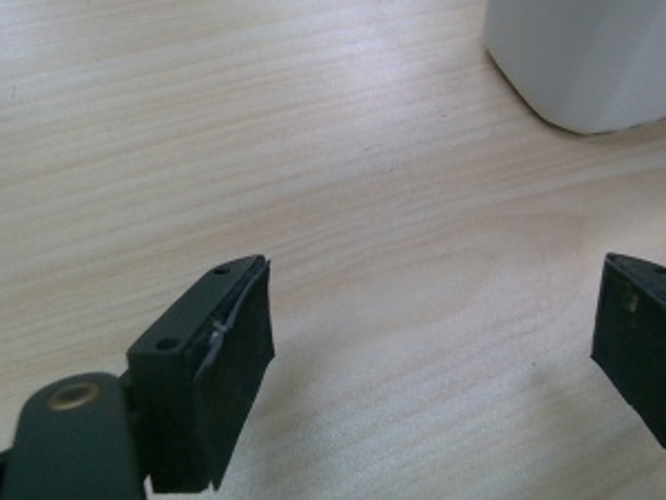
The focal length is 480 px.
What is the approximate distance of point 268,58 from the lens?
181 mm

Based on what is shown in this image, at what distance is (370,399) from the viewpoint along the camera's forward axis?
112 millimetres

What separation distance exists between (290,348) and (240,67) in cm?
11.0

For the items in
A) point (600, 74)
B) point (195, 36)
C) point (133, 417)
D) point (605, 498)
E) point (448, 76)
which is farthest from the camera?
point (195, 36)

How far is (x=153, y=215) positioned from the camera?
0.146 m

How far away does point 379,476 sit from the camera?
103mm

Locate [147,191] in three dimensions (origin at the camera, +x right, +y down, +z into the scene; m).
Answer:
(-0.055, -0.018, 0.151)

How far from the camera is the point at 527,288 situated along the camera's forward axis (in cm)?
12.2

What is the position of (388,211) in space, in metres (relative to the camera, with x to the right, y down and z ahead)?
(0.016, -0.011, 0.139)

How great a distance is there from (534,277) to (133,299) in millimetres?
106

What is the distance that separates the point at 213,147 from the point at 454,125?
7.8 centimetres

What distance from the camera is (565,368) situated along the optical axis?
110 mm

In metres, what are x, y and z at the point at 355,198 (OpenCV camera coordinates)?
(0.007, -0.015, 0.143)

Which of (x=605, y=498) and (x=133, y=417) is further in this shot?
(x=605, y=498)

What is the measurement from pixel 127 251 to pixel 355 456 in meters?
0.084

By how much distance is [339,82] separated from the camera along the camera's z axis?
0.171 m

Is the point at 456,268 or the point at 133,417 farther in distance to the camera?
the point at 456,268

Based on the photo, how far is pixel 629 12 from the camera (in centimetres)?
11.0

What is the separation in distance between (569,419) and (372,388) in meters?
0.046

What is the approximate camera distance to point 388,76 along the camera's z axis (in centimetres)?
17.1

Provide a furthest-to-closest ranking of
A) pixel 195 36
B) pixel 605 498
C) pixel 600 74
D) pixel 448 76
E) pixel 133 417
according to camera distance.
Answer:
1. pixel 195 36
2. pixel 448 76
3. pixel 600 74
4. pixel 605 498
5. pixel 133 417

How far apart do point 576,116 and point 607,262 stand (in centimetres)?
7.2

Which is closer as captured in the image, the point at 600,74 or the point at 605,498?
the point at 605,498
